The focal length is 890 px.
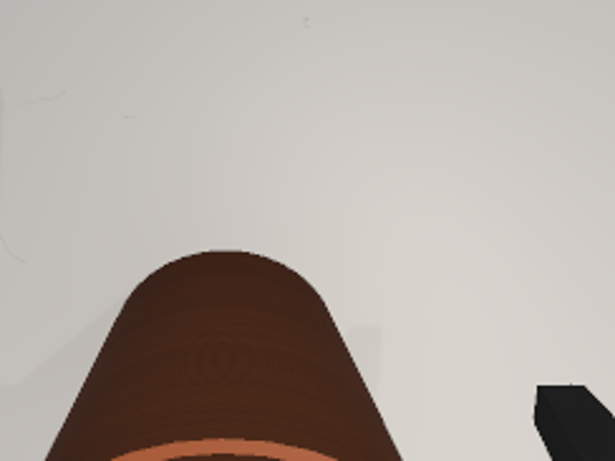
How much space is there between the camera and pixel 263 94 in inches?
8.56

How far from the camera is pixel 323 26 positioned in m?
0.211

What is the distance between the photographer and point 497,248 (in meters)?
0.243

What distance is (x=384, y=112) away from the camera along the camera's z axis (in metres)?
0.222

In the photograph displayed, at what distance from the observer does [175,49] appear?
210 mm

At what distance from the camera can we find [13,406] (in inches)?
10.01

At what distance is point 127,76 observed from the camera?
212 millimetres

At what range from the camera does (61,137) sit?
21.8 centimetres

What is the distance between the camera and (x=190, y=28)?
0.683ft
